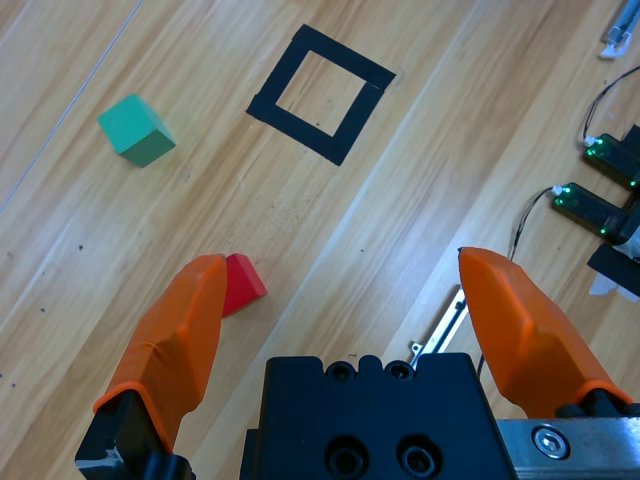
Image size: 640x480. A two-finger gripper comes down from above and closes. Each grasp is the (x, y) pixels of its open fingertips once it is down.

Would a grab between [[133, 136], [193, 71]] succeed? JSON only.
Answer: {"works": false, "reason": "finger_hits_object"}

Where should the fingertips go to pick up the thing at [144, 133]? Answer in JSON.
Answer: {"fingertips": [[114, 155], [174, 117]]}

